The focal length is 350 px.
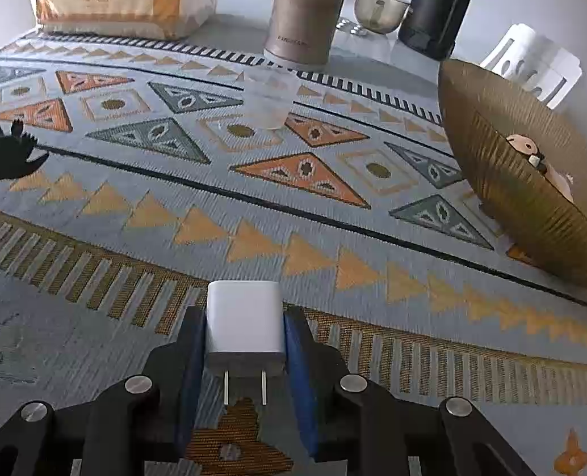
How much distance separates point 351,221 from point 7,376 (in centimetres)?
18.7

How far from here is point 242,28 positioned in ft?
1.286

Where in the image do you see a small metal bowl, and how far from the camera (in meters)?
(377, 7), 0.525 meters

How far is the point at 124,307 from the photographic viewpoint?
0.425 ft

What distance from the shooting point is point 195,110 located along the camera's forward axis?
235 mm

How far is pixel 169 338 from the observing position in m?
0.127

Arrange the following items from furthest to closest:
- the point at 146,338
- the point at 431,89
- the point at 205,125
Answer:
1. the point at 431,89
2. the point at 205,125
3. the point at 146,338

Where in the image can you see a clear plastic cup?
[270, 98]

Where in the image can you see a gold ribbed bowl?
(542, 188)

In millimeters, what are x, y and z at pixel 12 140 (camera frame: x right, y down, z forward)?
(-114, -40, 106)

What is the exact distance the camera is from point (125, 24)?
0.946ft

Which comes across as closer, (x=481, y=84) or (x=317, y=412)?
(x=317, y=412)

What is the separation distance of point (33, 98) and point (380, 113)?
1.000 ft

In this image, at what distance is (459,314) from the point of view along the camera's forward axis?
17.4 centimetres

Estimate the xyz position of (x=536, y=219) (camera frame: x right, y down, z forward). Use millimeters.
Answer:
(147, -10, 173)

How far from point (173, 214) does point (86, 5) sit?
0.986 feet

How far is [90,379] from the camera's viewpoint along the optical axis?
0.106 m

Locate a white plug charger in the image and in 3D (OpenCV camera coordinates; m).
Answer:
(245,324), at (-0.015, 0.028, 0.110)

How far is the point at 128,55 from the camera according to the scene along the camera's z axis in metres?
0.281

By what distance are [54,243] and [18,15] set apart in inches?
44.39

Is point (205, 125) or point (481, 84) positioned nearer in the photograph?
point (205, 125)
